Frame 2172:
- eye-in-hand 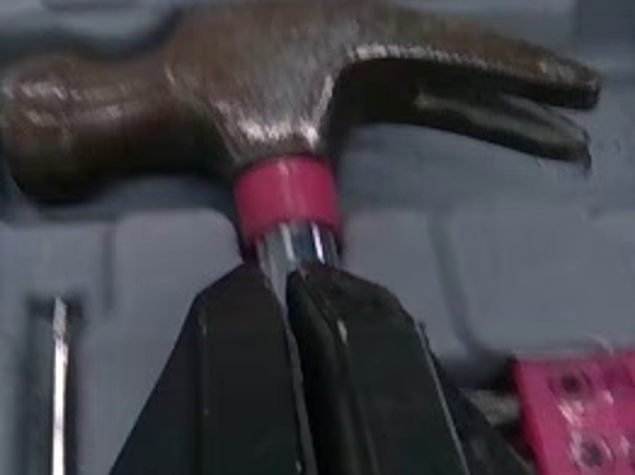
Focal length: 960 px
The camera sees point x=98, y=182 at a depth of 0.123m.
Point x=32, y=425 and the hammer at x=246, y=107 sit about 0.045m from each other.
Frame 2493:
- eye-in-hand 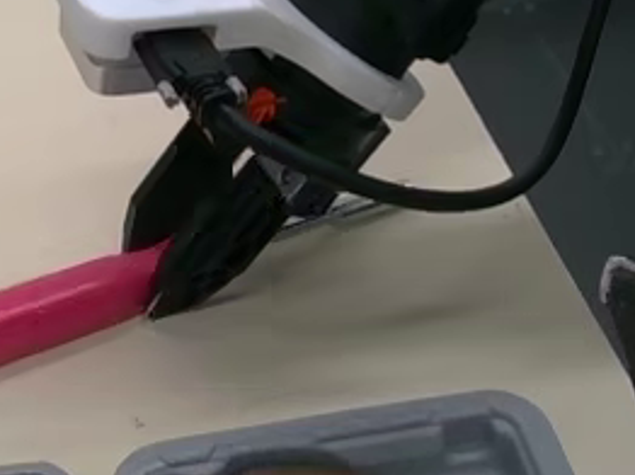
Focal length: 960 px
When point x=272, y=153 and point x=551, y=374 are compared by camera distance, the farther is point x=551, y=374.
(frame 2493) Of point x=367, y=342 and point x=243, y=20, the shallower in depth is point x=243, y=20.
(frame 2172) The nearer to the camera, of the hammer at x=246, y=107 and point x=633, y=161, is the hammer at x=246, y=107.
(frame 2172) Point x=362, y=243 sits 0.118m from the camera.
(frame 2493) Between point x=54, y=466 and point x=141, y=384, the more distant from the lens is point x=141, y=384.
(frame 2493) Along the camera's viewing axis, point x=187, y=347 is 0.313m out.
